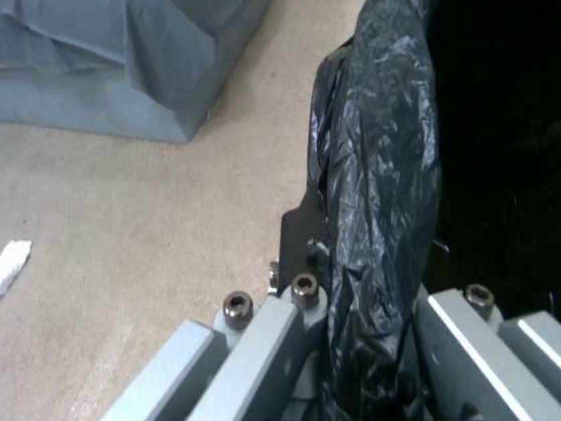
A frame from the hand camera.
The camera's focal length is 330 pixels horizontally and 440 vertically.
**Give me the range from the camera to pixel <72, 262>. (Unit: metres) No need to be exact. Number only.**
0.70

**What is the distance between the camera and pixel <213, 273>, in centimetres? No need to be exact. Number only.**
58

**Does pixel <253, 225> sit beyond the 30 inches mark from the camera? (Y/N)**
N

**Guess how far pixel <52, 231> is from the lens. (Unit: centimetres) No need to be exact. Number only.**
76

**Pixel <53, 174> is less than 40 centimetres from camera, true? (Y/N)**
N

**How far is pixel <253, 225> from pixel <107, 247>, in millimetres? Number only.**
318

